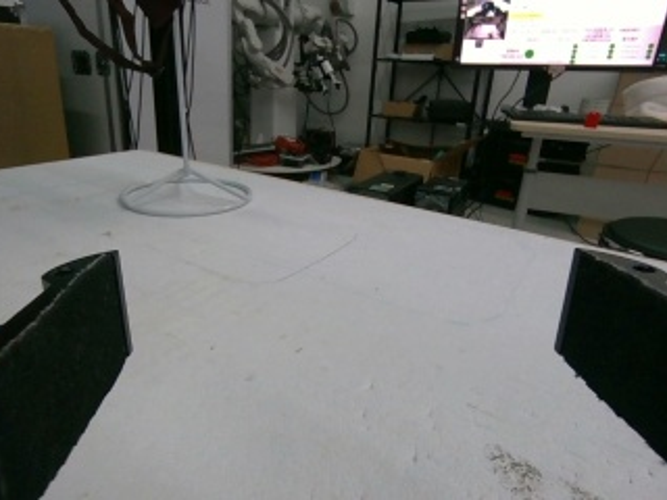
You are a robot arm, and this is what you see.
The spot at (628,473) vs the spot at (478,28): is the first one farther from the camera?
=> no
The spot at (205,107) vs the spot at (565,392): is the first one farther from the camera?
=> yes
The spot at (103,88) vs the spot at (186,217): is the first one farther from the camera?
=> yes
